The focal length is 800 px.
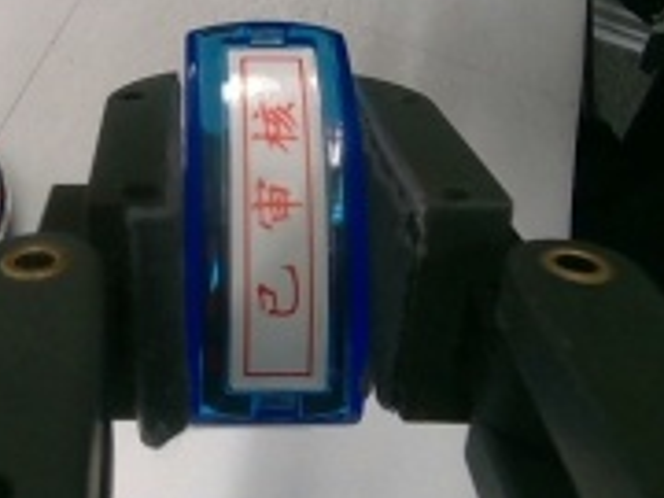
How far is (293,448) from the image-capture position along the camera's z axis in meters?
0.234

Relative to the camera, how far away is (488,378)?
88mm

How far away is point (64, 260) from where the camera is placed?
77 mm

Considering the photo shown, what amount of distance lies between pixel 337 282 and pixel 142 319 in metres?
0.023

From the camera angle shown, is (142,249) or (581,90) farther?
(581,90)

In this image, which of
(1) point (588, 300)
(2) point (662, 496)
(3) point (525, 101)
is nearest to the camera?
(2) point (662, 496)

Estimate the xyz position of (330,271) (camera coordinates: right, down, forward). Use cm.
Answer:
(-0.1, 0.2, 9.2)

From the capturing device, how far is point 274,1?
1.055 ft

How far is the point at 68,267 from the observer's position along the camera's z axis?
0.076 m

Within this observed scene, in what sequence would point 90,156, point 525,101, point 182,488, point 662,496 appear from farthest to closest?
1. point 525,101
2. point 90,156
3. point 182,488
4. point 662,496

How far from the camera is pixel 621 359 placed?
0.234 feet

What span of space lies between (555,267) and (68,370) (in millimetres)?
49

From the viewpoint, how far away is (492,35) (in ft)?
1.130

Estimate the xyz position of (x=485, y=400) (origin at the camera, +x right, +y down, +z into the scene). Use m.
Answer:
(0.016, 0.016, 0.089)

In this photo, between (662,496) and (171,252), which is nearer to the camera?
(662,496)

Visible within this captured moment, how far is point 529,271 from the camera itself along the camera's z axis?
8.3 cm

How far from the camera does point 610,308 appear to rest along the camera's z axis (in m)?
0.079

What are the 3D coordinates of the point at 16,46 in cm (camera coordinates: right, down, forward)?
(-11.5, -7.4, 27.6)

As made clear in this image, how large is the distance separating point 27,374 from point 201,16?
10.52 inches

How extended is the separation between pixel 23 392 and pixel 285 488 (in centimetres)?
17.6

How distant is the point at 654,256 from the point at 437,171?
0.245 m

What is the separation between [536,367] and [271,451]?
0.166 meters

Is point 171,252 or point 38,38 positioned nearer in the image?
point 171,252
